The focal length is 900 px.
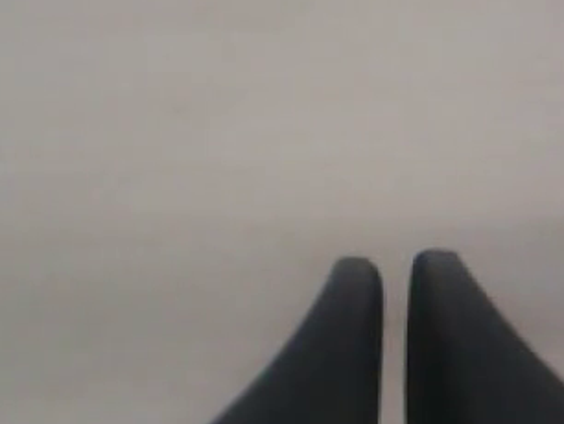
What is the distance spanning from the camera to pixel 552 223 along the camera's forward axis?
406mm

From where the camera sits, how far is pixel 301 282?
1.293 feet

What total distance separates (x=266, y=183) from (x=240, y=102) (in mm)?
83

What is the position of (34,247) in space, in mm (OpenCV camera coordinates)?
(-111, 15, 436)

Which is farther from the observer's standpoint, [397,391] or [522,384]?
[397,391]

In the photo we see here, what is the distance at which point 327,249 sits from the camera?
409mm

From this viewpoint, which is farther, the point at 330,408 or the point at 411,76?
the point at 411,76

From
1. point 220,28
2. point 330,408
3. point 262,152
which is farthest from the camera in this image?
point 220,28

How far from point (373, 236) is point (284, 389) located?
1.089 feet

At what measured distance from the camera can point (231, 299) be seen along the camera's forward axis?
392 mm

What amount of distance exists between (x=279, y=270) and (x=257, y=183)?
66 millimetres

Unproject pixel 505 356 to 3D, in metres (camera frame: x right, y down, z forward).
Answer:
(0.022, 0.014, 0.089)

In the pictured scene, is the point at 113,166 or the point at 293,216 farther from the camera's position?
the point at 113,166

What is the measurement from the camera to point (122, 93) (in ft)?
1.78

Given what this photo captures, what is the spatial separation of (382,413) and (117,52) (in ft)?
1.09

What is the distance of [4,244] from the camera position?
1.441 feet

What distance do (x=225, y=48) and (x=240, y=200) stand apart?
0.529 feet

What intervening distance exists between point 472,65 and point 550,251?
0.17 meters

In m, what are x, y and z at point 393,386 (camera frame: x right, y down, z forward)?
(0.042, 0.065, 0.347)

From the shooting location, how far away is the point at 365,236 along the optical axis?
1.355 feet

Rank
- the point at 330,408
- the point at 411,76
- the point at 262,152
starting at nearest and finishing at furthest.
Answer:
the point at 330,408 → the point at 262,152 → the point at 411,76

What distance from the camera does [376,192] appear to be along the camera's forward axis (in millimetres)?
438

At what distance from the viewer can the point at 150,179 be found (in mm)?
468
